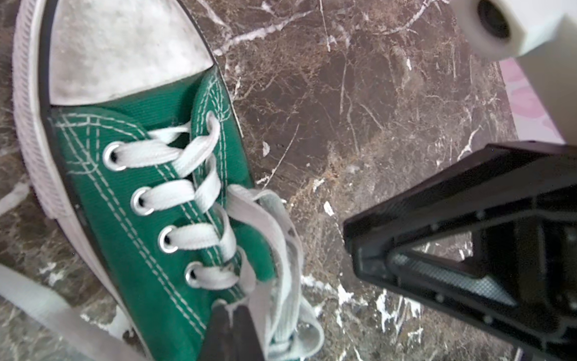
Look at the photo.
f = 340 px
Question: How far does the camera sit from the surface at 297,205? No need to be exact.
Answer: 0.23 meters.

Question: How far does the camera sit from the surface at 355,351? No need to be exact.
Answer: 0.27 meters.

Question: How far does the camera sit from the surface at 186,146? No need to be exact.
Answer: 0.13 meters.

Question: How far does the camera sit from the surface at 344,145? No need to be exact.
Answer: 0.27 meters.

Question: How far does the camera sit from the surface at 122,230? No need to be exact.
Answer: 0.11 meters.

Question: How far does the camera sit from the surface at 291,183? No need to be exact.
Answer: 0.23 meters.

